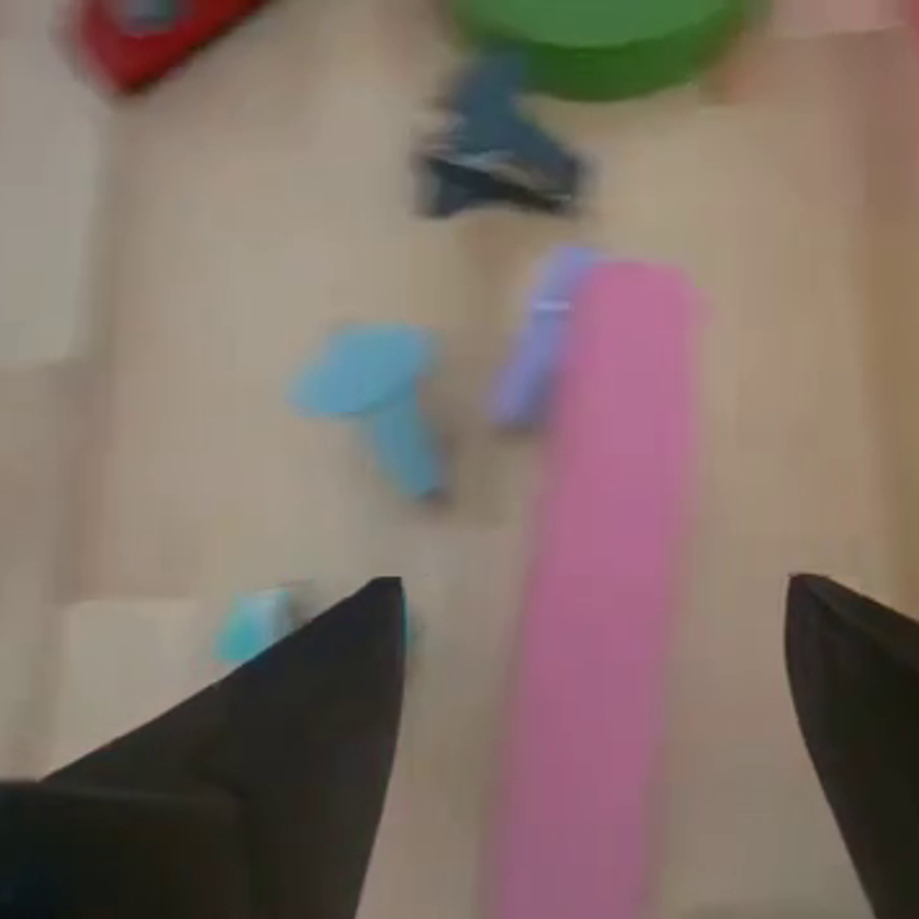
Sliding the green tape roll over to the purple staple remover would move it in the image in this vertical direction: down.
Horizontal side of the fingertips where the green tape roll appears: right
